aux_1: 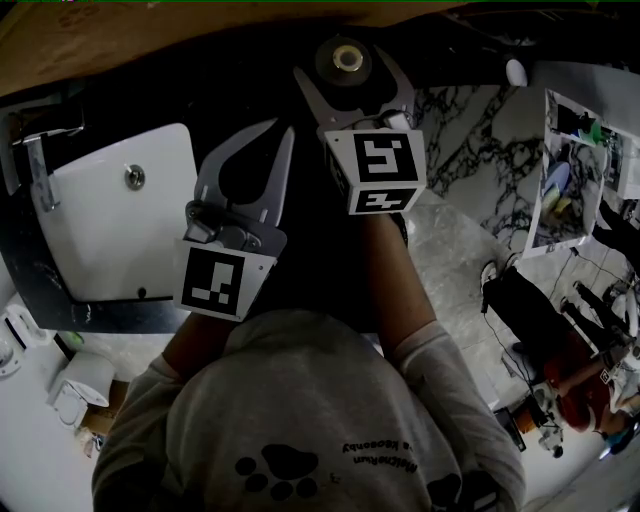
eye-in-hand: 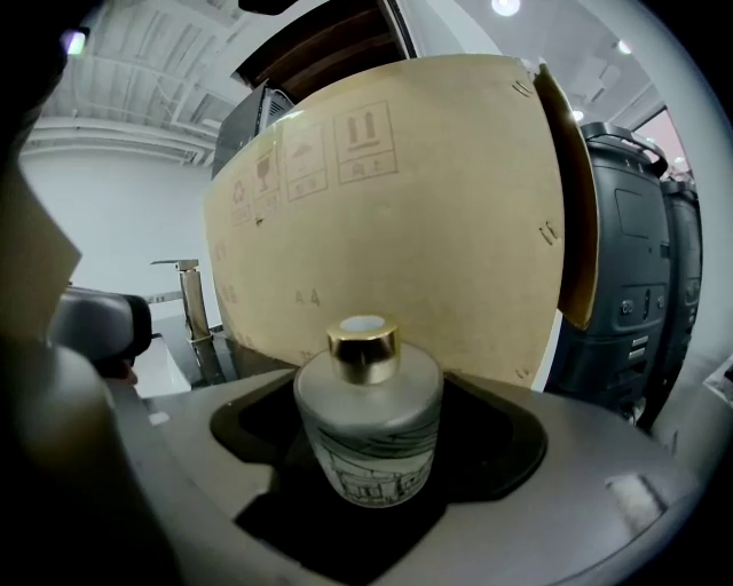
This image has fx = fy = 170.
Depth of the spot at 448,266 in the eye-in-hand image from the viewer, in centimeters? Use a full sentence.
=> The picture puts the spot at 448,266 in the eye-in-hand image at a depth of 12.0 centimeters.
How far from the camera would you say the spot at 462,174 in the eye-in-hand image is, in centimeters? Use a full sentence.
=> The camera is separated from the spot at 462,174 in the eye-in-hand image by 9.9 centimeters.
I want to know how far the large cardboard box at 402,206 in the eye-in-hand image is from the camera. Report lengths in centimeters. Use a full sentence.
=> The distance between the lens and the large cardboard box at 402,206 in the eye-in-hand image is 11.9 centimeters.
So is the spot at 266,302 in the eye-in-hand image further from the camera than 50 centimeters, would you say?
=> no
